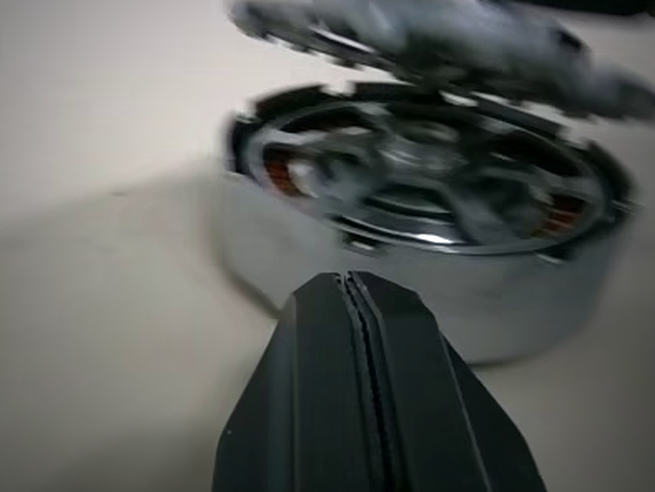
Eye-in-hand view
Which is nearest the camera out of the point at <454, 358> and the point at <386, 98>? The point at <454, 358>
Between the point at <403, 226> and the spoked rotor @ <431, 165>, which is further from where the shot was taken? The spoked rotor @ <431, 165>
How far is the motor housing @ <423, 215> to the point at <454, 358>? Roughly 67 millimeters
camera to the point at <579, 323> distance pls Roughly 158 millimeters
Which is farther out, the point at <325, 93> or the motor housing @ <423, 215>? The point at <325, 93>
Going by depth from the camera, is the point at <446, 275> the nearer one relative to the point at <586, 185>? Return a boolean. True
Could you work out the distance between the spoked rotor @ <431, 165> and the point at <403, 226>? Roughly 30 millimeters
